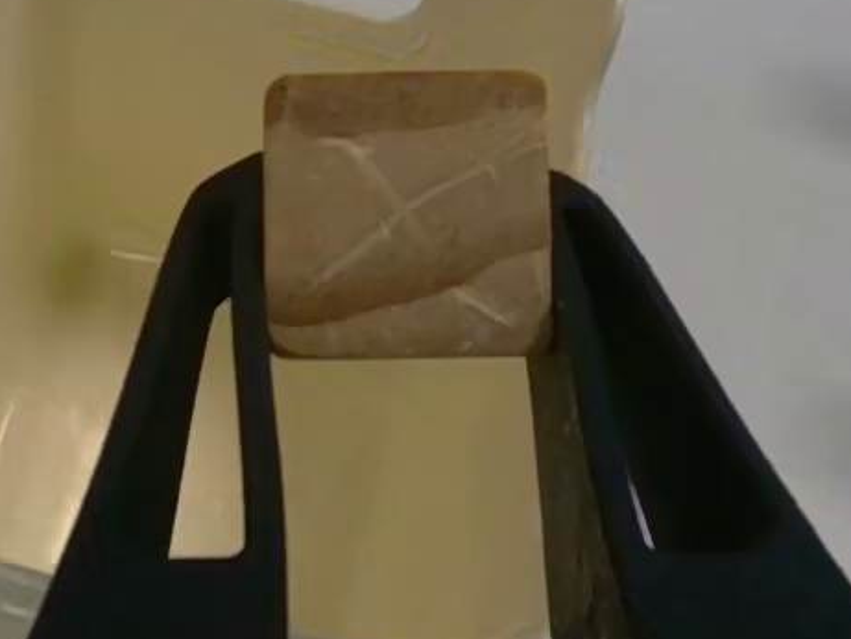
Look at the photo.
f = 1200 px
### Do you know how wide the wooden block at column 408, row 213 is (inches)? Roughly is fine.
1

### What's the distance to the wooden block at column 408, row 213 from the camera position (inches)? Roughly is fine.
4

